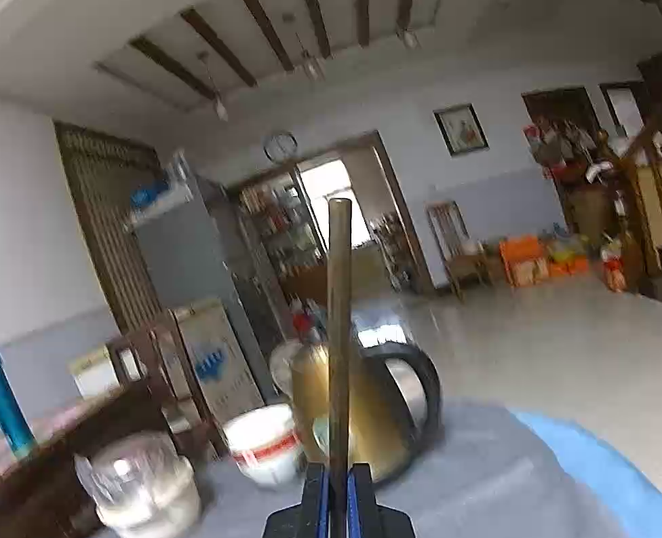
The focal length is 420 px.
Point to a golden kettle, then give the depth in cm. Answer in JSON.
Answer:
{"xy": [373, 408], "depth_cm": 50.5}

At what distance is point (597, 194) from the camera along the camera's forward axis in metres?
3.951

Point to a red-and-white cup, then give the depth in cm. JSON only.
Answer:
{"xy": [264, 442], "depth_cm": 56.5}

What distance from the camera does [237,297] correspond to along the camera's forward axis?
2.982 m

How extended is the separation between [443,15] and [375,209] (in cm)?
240.8

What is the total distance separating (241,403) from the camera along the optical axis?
239.7cm

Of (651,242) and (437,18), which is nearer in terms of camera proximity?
(651,242)

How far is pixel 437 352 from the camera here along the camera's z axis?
9.284ft

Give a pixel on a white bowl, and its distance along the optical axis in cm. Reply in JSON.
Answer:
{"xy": [145, 489], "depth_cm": 49.4}

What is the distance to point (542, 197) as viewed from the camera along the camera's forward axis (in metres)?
4.438

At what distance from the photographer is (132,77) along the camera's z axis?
2.746 meters

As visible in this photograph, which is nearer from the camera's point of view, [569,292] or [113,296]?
[113,296]

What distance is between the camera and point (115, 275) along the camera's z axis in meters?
2.655

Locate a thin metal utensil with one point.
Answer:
(340, 328)

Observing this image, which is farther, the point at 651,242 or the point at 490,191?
the point at 490,191

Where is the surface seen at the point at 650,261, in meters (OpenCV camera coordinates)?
(2.289, -0.203, 2.383)

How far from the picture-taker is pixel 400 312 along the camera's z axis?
14.727ft

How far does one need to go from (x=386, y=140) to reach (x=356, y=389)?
4.430 metres

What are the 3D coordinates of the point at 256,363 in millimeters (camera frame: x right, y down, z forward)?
(-541, 679, 2939)

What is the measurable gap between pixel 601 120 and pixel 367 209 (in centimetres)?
330.6

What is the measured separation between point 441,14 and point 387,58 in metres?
0.912
